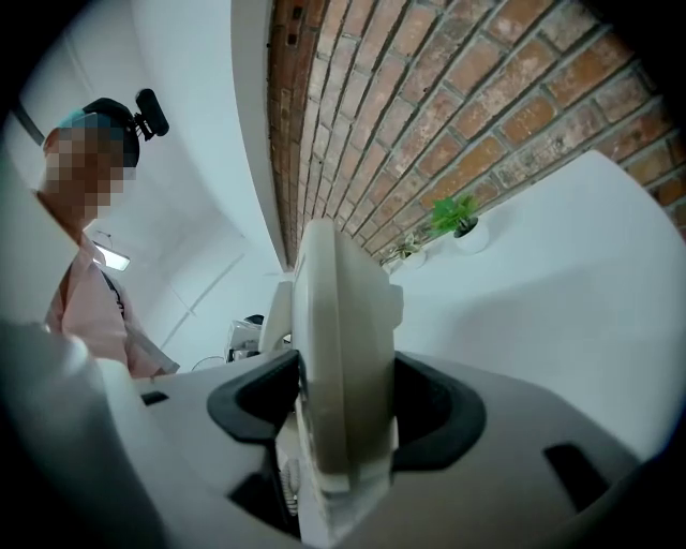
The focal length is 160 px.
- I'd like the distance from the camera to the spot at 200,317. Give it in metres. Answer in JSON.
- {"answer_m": 1.85}
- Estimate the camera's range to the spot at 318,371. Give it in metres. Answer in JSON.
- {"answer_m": 0.07}
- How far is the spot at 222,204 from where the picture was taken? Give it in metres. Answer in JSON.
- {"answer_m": 1.55}
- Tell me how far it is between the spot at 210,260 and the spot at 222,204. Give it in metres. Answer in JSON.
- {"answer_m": 0.98}
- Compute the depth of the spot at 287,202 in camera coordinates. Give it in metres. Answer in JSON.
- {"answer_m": 0.83}
